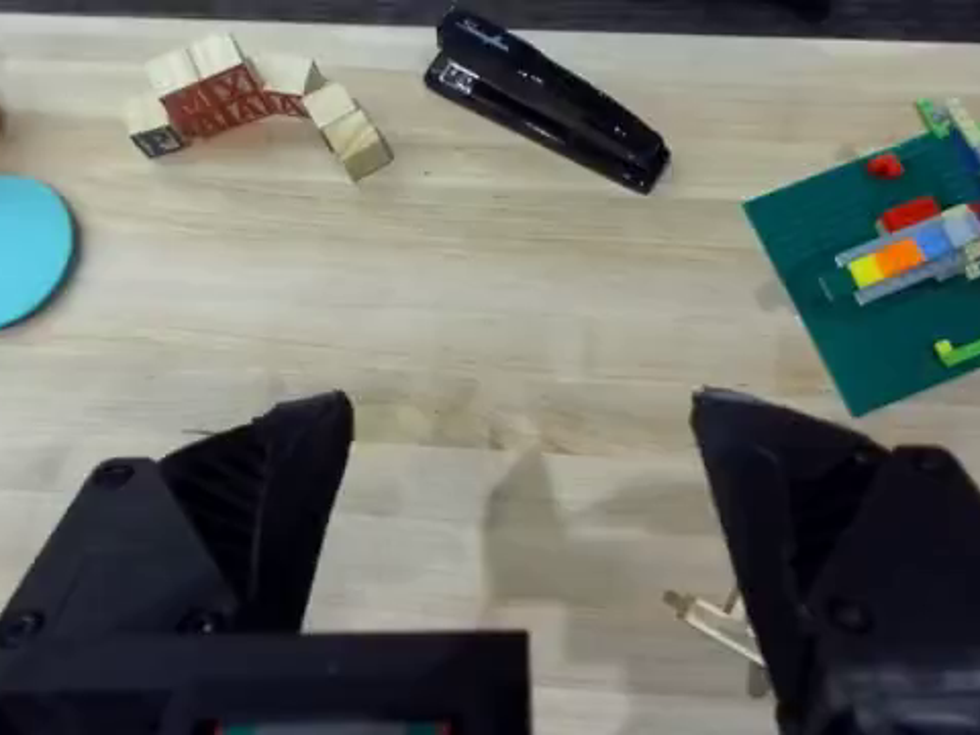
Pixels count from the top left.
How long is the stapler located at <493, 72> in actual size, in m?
0.168 metres
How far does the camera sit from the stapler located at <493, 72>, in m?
0.494 metres
